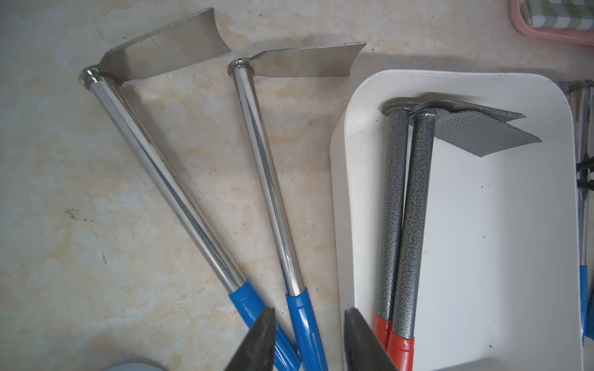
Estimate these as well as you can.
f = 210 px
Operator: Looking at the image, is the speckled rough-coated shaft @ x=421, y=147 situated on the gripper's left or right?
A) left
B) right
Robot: B)
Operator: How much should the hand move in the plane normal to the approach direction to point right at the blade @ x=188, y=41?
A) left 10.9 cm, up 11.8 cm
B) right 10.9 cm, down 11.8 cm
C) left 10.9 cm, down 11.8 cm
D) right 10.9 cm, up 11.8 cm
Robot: A)
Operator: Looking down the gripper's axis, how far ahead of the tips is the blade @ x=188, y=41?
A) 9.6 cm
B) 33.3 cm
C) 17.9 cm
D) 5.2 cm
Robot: C)
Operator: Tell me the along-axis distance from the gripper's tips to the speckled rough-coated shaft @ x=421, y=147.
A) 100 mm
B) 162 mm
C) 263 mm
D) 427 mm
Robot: B)
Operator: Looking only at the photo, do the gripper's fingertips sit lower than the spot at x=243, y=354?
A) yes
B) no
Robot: B)
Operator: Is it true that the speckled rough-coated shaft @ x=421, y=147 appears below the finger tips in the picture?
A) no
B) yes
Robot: A)
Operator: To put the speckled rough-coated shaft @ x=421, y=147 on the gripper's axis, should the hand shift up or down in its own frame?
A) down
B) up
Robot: B)
